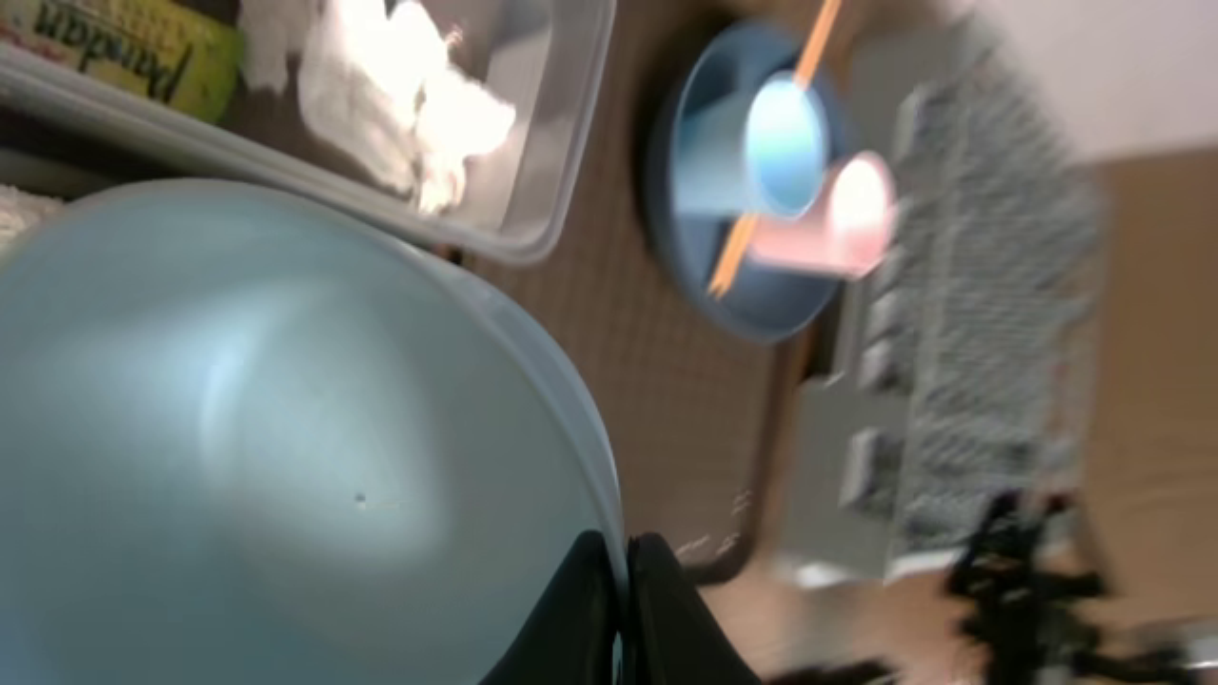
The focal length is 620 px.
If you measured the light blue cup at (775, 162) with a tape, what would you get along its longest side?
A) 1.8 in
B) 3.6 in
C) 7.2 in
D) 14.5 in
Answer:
B)
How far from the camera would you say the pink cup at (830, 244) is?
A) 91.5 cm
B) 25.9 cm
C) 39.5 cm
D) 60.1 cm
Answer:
C)
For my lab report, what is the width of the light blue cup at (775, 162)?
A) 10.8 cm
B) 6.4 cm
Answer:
B)
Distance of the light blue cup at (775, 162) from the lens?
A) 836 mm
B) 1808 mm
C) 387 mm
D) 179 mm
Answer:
C)
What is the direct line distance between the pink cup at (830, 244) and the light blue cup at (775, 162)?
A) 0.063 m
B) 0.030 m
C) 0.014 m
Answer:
A)
